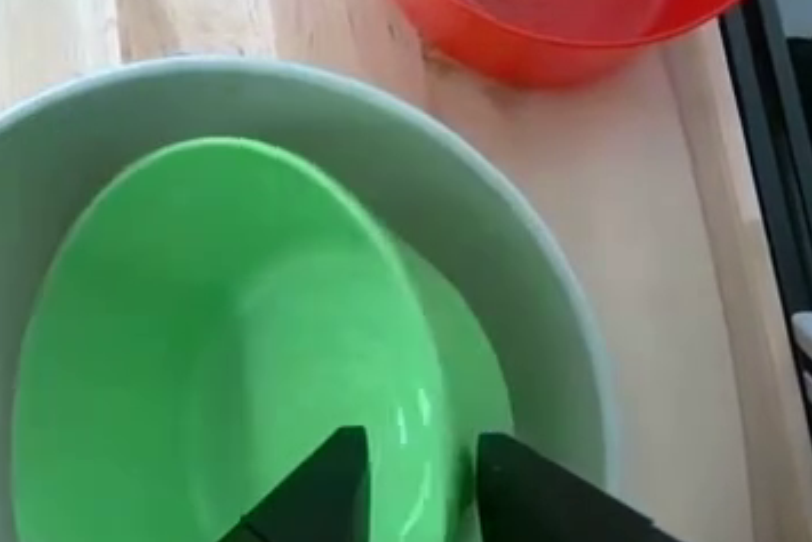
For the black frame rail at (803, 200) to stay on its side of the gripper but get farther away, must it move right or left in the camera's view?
right

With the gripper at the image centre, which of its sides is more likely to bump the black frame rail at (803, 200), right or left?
right

